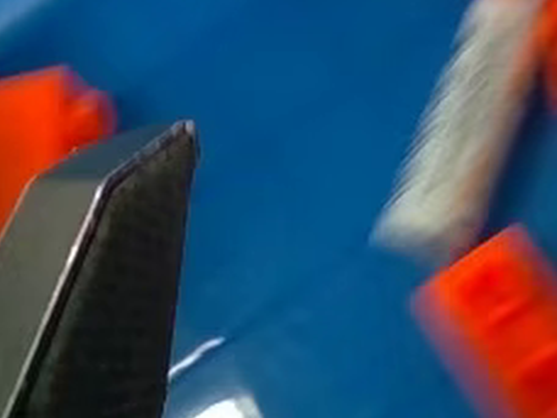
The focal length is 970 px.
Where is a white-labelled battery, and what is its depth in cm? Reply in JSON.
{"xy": [433, 218], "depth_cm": 15.2}
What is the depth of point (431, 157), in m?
0.16
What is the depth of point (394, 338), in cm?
15.5
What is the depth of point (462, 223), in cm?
15.2
